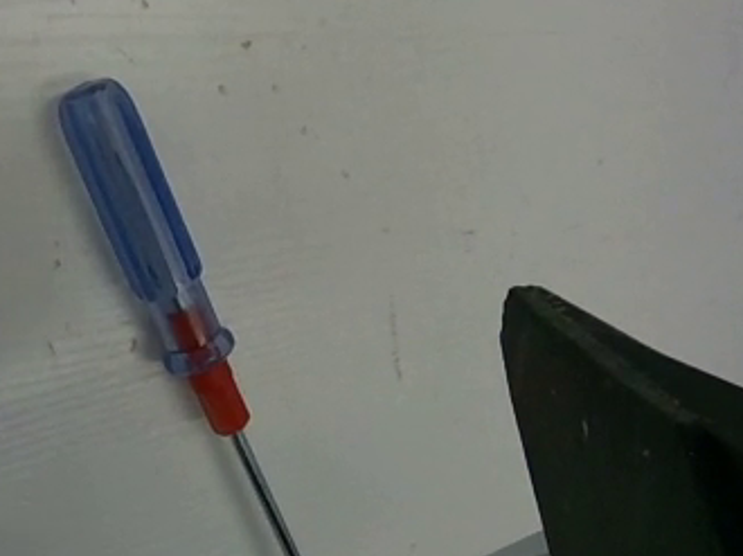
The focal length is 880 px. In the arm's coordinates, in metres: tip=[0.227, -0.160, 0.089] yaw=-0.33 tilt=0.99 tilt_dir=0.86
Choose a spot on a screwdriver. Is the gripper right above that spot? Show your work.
Screwdriver: pixel (106, 133)
Where the gripper would land: (73, 273)
Gap right in the picture ~ 0.004 m
Gap up in the picture ~ 0.036 m
Picture right, in the arm's axes = (cos(yaw), sin(yaw)) = (cos(-0.33), sin(-0.33)) = (0.946, -0.324)
Picture up, in the arm's axes = (-sin(yaw), cos(yaw)) = (0.324, 0.946)
Move = gap right * picture right + gap up * picture up = 0.004 * (0.946, -0.324) + 0.036 * (0.324, 0.946) = (0.015, 0.033) m
Target = tip + move = (0.227, -0.160) + (0.015, 0.033) = (0.242, -0.127) m
Distance to move = sqrt(0.015**2 + 0.033**2) = 0.036 m
Lined up (within 0.02 m)? 0.036 >= 0.02, so no
